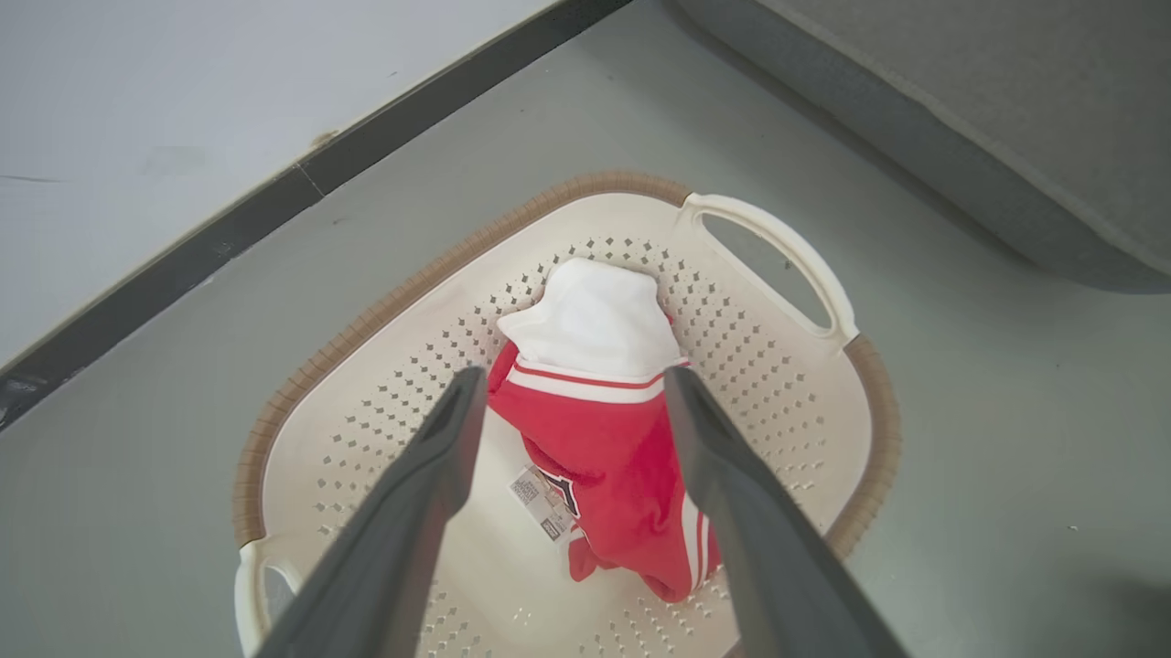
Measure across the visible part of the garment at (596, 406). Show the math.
Physical size ~ 20.0 cm
Opposite edges: (548, 281), (671, 600)
Size in the image = sqrt((671 - 548)**2 + (600 - 281)**2) = 342 px
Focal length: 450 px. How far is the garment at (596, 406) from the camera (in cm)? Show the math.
Depth = focal length * physical size / size in the image = 450 * 20.0 / 342 = 26.3 cm
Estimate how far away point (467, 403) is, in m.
0.091
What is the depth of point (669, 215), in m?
0.267
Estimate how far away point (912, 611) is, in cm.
30.9
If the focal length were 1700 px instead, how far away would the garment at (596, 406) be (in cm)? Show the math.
Depth = focal length * physical size / size in the image = 1700 * 20.0 / 342 = 99.4 cm
